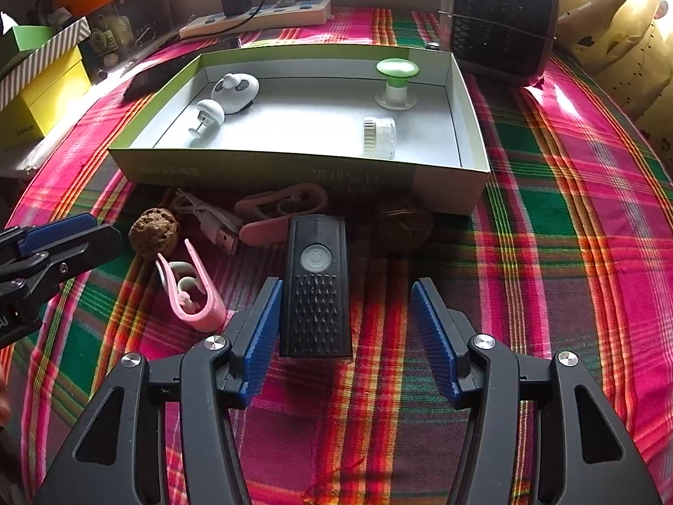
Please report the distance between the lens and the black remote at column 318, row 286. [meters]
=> 0.113
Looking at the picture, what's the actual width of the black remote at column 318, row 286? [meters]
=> 0.025
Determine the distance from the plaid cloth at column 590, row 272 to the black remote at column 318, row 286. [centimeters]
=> 15.7
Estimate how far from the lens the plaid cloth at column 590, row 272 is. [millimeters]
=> 129
